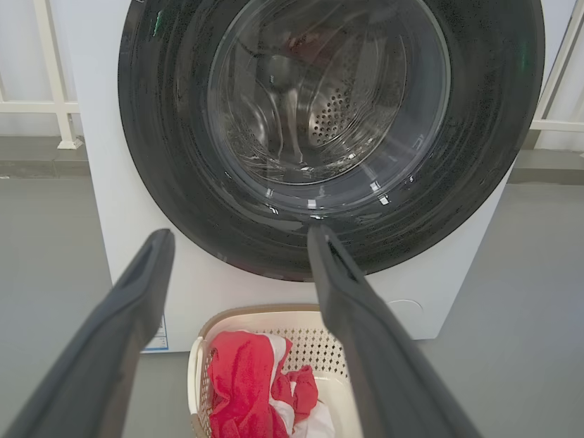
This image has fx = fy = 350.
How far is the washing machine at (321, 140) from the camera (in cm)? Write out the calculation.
True size ≈ 49.6 cm
Opposite edges: (86, 140), (522, 140)
Apparent size = 522 - 86 = 436 px
Distance from the camera = focal length × true size / apparent size = 350 × 49.6 / 436 = 39.8 cm
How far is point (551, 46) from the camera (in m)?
0.400
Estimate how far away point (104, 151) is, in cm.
40.3
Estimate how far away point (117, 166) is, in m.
0.413
